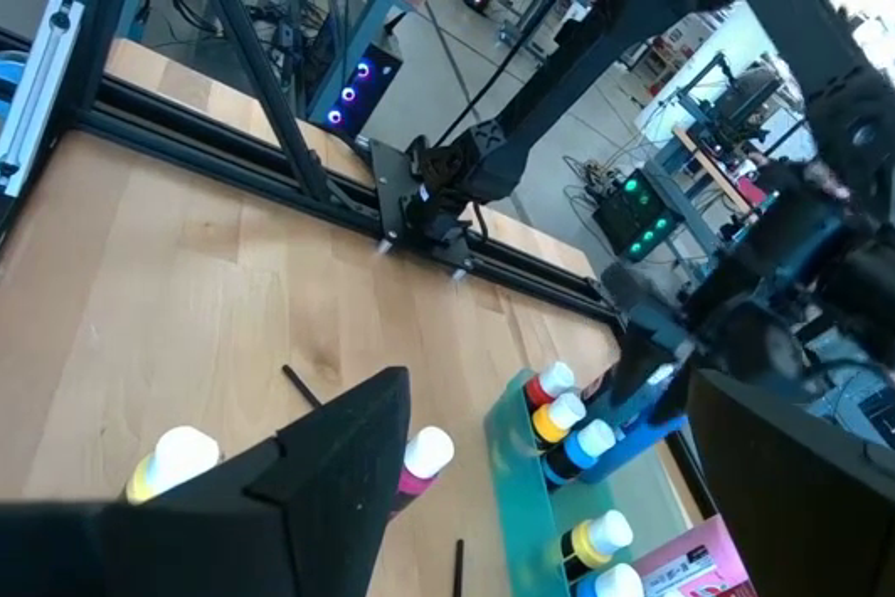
Input: Which lateral direction should the end effector move to line up with the pink bottle at (695, 569)?
Output: right
Input: Relative to the pink bottle at (695, 569), how far left/right, up/down and forward/back is the teal tray at (537, 515), using the camera's directions? (Unit: cm) Use signs: + is right and down and forward.
Output: -12.4, -4.0, +0.8
